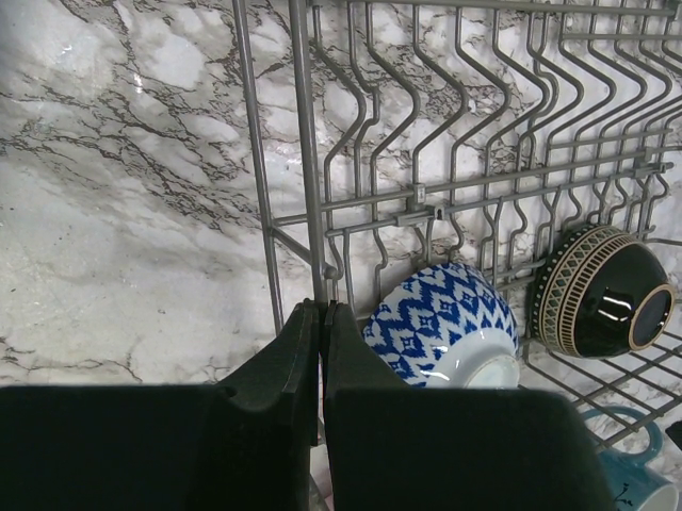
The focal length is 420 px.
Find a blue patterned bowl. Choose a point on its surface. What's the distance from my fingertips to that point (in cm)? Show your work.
Where the fingertips would meet: at (325, 313), depth ≈ 14.9 cm
Blue patterned bowl: at (443, 329), depth ≈ 23.2 cm
Ahead = object depth - fingertip depth = 23.2 - 14.9 = 8.3 cm
Right of the fingertips ≈ 6.2 cm
Down from the fingertips ≈ 1.9 cm
Distance = √(ahead² + right² + down²) = √(8.3² + 6.2² + 1.9²) = 10.5 cm
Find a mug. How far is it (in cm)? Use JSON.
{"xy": [637, 489], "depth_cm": 31.0}
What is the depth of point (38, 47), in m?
0.161
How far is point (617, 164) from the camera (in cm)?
34.1
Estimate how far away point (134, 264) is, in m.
0.199
